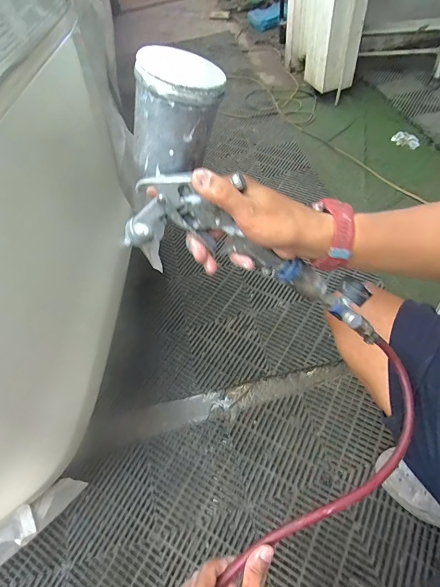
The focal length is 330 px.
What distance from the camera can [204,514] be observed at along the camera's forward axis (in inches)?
28.49

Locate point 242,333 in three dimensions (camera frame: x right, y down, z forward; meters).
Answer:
(0.065, 0.116, 0.959)

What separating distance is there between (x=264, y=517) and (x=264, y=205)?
0.68 m

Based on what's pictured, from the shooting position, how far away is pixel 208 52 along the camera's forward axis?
1.85m

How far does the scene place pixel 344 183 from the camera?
121.7 cm

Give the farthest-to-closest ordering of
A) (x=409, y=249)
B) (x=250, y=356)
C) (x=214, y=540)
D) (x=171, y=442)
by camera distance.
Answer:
(x=250, y=356), (x=171, y=442), (x=214, y=540), (x=409, y=249)

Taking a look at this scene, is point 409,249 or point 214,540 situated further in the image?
point 214,540

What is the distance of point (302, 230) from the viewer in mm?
325

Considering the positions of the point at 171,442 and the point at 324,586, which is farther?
the point at 171,442

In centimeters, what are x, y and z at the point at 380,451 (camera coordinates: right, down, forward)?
(35.9, 35.4, 74.1)

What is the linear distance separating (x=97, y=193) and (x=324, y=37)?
4.349 feet

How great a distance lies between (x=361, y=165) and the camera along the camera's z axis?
4.191 ft

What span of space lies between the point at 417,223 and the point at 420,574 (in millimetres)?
682

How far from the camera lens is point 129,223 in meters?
0.36

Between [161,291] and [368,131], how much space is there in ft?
3.68

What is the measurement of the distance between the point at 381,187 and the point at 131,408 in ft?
3.69

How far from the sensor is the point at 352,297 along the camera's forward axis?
41.8 centimetres

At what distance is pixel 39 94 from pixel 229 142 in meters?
0.92

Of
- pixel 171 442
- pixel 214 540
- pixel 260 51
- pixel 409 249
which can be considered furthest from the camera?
pixel 260 51

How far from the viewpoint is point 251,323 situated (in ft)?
3.23

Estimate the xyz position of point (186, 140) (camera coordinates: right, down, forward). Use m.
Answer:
(-0.031, -0.143, 0.308)

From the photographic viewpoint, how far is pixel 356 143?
1.37 m
